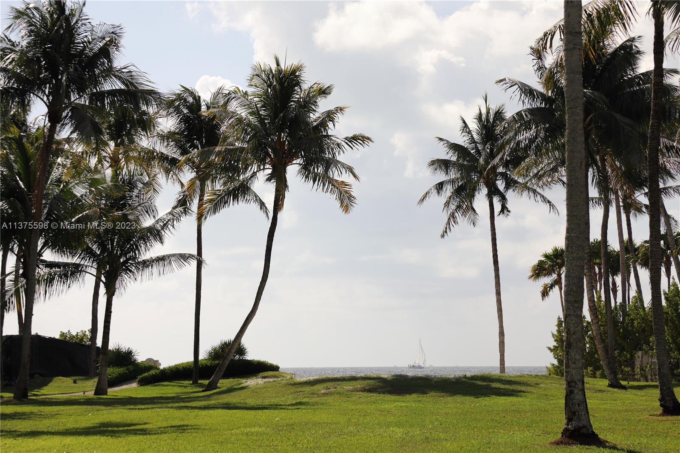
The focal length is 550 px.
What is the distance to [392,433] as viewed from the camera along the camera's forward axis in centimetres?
1052

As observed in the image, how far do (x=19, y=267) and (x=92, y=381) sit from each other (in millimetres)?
9039

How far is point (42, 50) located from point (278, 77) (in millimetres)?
9225

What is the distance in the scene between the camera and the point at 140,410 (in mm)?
15367

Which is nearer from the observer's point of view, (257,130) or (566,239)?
(566,239)

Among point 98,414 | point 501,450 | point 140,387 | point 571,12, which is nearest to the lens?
point 501,450

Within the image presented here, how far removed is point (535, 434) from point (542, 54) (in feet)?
61.9

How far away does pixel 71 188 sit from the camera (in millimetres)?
20969

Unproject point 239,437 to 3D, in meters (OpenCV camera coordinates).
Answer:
(-1.87, 3.90, 10.12)

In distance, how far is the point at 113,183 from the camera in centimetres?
2184

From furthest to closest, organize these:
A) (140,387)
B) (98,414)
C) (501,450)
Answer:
(140,387) > (98,414) > (501,450)

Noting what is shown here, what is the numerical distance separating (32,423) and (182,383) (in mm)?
16460

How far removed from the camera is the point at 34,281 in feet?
59.3

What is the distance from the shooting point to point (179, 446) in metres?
9.17

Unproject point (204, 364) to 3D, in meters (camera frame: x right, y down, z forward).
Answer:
(-7.48, 7.62, 30.23)

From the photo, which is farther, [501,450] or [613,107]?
[613,107]

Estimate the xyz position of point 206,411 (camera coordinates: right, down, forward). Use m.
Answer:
(-3.67, 5.08, 15.05)

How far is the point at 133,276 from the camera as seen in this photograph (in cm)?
2278

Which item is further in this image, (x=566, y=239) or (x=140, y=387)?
(x=140, y=387)

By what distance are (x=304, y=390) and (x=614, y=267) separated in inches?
1242

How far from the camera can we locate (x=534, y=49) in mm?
24328

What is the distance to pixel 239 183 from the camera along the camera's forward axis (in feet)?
79.0

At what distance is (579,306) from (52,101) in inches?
689
